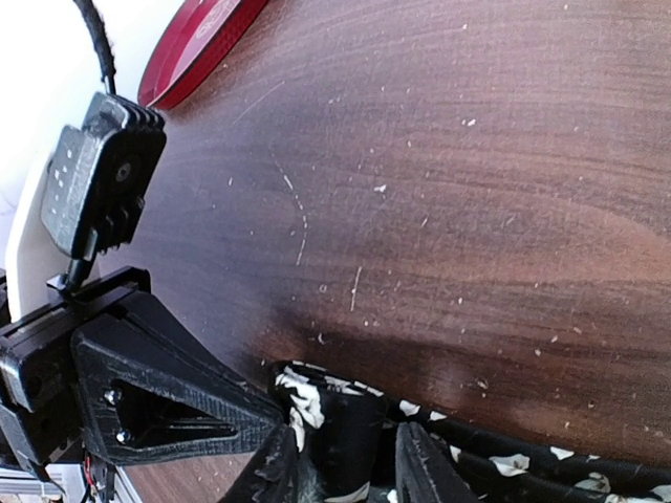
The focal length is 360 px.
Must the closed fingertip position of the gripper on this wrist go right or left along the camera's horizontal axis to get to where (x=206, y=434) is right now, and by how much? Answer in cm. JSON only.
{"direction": "left", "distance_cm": 5.3}

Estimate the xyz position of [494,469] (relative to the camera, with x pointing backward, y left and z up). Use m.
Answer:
(-0.089, -0.048, -0.068)

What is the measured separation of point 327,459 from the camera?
94 mm

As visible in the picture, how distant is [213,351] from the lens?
0.199 meters

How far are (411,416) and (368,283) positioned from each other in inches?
2.19

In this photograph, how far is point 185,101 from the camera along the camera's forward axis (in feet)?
1.109

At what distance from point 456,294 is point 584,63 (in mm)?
106

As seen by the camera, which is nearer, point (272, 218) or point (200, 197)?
point (272, 218)

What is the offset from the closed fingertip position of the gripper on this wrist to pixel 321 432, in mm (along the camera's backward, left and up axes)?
(-4, 7, 1)

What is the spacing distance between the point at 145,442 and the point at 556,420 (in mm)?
149

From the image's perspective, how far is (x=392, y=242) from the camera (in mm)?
142

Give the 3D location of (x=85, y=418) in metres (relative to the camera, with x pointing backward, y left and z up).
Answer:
(-0.102, 0.098, -0.065)

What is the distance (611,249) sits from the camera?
90 millimetres

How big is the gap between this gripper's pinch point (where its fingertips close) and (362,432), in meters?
0.006

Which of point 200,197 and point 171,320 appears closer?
point 171,320

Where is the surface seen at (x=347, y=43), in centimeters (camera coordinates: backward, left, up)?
(-19.2, -0.4, 12.5)

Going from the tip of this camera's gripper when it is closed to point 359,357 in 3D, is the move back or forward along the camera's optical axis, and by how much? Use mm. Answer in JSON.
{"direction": "forward", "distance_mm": 46}

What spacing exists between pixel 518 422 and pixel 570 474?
0.025m

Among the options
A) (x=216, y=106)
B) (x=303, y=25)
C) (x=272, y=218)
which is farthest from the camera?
(x=216, y=106)

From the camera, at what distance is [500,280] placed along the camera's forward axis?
112mm

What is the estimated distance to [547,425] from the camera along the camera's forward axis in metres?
0.089

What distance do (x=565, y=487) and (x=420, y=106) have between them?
6.16 inches

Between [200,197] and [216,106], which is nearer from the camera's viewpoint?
[200,197]

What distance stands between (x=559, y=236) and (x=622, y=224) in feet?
0.074

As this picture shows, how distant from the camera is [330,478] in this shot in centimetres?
9.3

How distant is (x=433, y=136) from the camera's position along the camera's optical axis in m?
0.141

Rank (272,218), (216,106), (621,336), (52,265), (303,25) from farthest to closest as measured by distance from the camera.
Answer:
(216,106) → (303,25) → (272,218) → (52,265) → (621,336)
